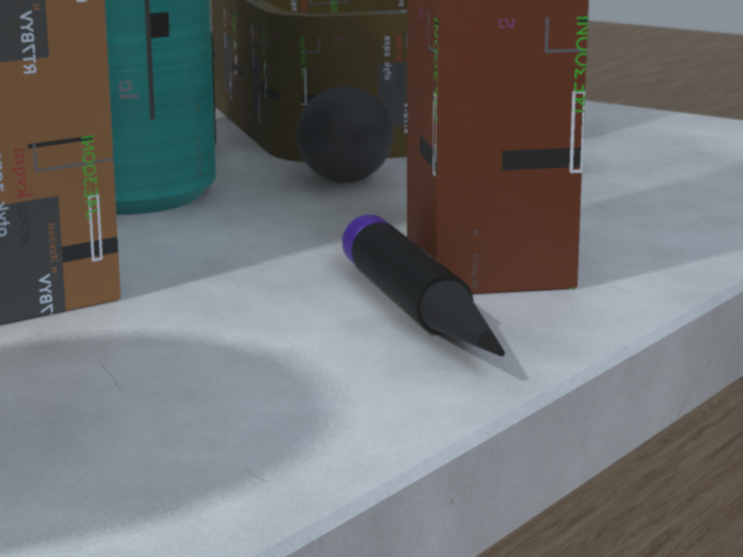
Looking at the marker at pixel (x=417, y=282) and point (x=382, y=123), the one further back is point (x=382, y=123).
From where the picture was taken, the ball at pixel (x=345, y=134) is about 51.8 cm away.
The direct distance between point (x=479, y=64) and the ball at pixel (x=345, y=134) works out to 12.6 cm.
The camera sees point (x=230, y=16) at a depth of 62.3 cm.
